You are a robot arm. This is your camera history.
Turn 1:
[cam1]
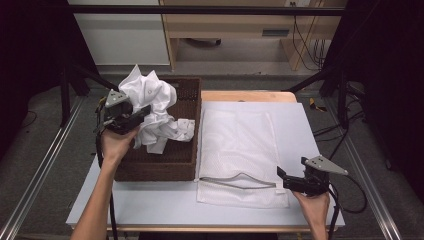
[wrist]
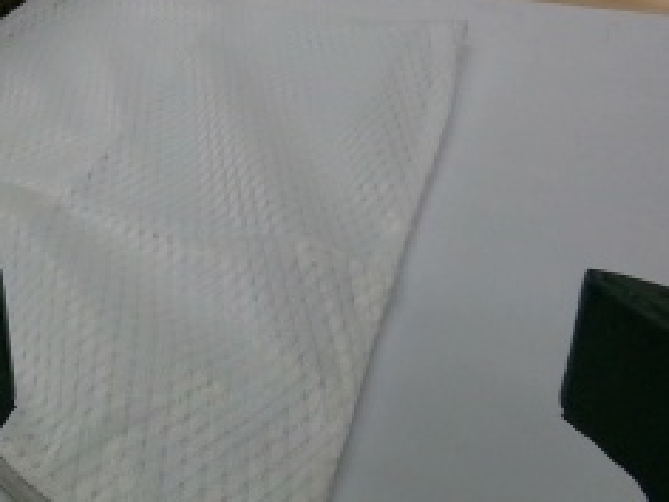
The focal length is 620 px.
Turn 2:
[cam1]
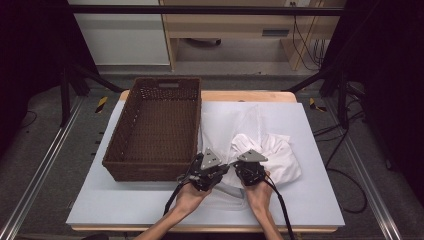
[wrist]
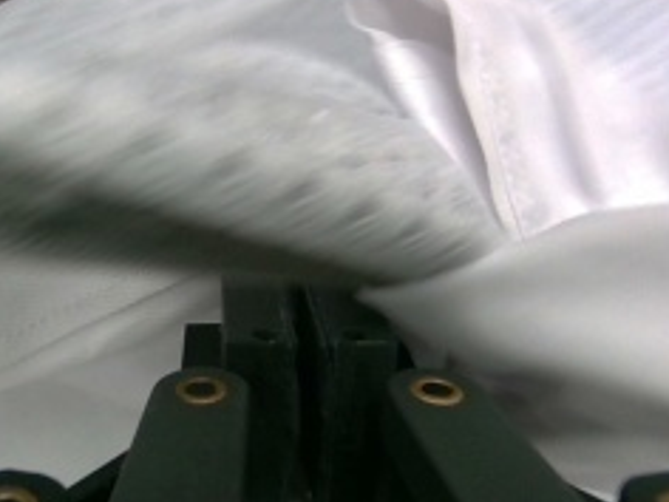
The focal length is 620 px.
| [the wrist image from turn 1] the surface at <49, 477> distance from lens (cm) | 16.7 |
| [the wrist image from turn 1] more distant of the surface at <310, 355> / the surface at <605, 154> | surface at <605, 154> |
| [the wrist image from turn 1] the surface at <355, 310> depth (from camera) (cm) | 21.7 |
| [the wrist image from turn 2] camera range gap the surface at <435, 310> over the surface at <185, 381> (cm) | 2.3 |
